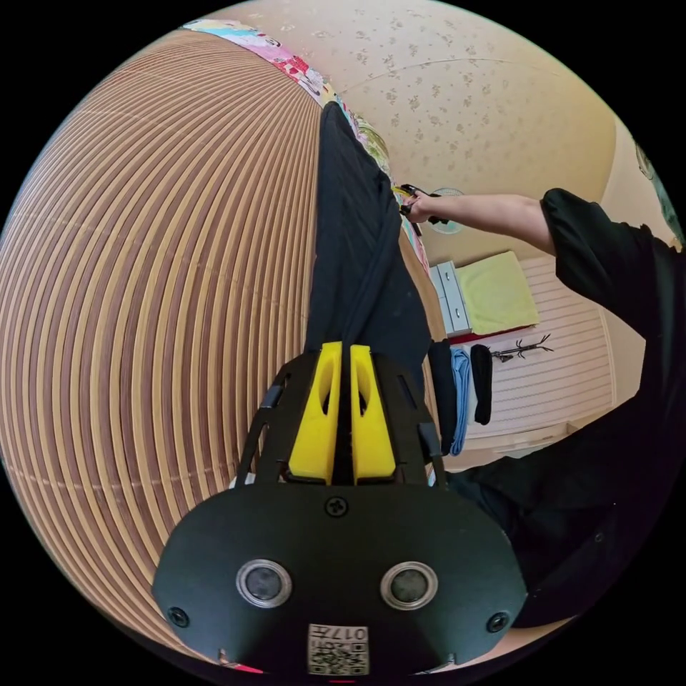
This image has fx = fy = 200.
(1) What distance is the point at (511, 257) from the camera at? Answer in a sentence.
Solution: The point at (511, 257) is at a depth of 2.11 metres.
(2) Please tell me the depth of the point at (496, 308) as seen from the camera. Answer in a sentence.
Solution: The point at (496, 308) is at a depth of 2.36 metres.
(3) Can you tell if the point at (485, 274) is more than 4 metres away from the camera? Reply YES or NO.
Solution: NO
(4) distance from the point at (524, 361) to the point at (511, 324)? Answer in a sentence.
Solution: The distance separating the point at (524, 361) and the point at (511, 324) is roughly 0.72 metres.
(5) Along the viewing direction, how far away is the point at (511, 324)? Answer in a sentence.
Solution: In camera coordinates, the point at (511, 324) has a depth of 2.24 metres.
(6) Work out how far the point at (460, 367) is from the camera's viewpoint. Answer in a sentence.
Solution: The z-distance from the camera to the point at (460, 367) is 0.66 metres.
